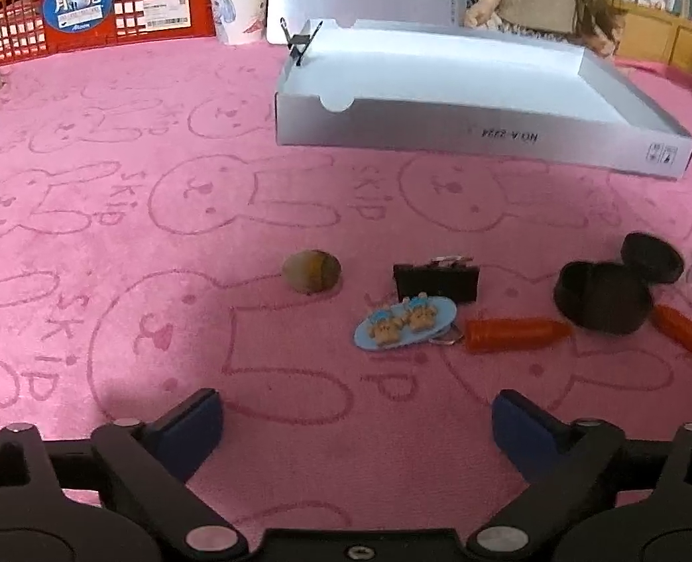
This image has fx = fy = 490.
Input: How far away does point column 252, row 42 sit from the point where this was shot (inches)?
Output: 19.8 inches, roughly.
Input: For the log: distance between point column 531, row 268 and point column 123, row 150 (inches)?
Output: Looks like 10.4 inches.
Input: how far is it point column 380, row 36 to point column 252, row 42
Use inches.
Output: They're about 5.9 inches apart.
